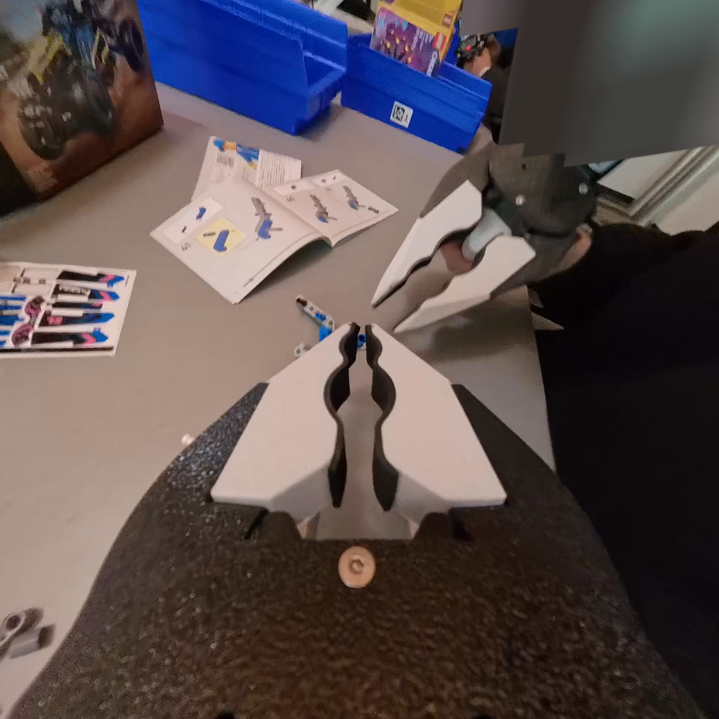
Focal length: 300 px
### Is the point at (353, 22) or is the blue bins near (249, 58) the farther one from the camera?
The point at (353, 22).

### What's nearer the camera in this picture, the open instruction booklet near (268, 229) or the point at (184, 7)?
The open instruction booklet near (268, 229).

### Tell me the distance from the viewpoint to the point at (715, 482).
14.6 centimetres.

